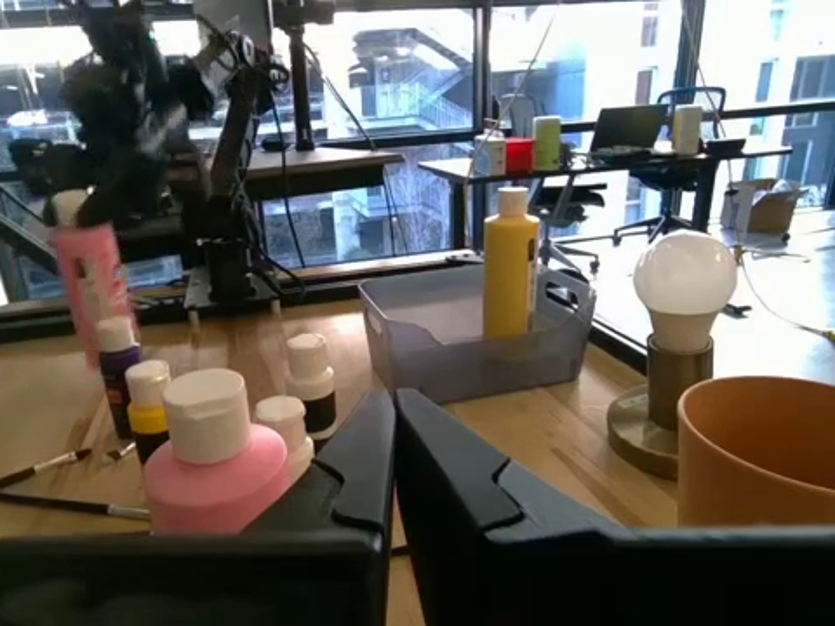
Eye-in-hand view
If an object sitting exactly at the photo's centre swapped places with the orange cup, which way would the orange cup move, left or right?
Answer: left
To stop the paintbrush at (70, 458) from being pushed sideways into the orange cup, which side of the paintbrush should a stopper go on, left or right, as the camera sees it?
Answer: right
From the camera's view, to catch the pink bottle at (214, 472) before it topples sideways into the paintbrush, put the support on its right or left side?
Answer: left
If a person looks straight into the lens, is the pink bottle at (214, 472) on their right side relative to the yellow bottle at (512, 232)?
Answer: yes
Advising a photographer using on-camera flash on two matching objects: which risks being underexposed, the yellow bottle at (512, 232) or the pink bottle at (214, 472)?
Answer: the yellow bottle
